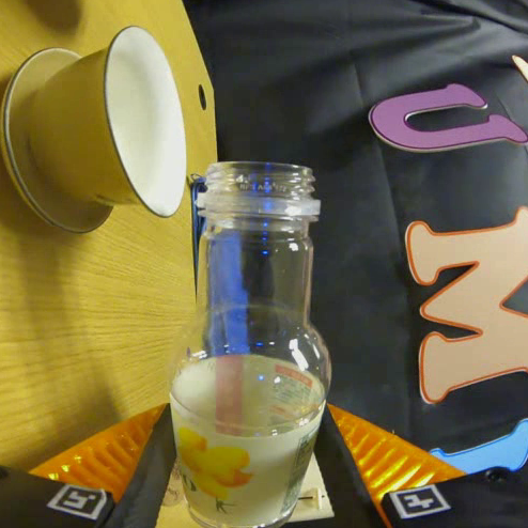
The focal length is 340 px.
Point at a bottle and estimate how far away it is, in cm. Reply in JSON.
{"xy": [252, 362], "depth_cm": 9.0}
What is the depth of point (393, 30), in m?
0.560
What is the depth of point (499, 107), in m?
0.541
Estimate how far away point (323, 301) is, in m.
0.549
